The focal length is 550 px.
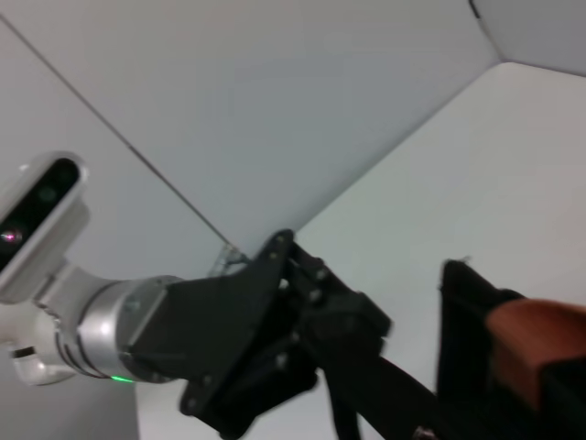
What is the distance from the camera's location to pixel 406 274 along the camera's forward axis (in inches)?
20.19

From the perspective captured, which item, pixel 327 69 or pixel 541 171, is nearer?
pixel 541 171

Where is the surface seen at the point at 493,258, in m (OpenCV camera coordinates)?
(0.162, 0.031, 0.465)

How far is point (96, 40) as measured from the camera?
0.56 metres

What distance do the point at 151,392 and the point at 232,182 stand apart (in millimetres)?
258

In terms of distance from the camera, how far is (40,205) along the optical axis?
265 mm

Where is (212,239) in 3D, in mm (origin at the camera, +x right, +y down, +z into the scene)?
(-107, 23, 688)

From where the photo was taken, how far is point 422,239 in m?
0.53

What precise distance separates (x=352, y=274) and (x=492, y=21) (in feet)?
1.13

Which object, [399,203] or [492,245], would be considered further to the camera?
[399,203]

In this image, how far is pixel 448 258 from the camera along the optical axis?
1.628ft

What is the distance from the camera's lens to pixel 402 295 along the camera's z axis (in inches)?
19.57

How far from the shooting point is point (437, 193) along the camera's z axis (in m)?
0.57

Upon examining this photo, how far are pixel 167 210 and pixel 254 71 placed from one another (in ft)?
0.62

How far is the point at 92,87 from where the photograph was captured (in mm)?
571

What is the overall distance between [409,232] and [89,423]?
0.50m

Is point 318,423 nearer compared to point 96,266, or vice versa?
point 318,423

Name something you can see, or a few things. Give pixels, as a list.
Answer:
- bag (467, 303)
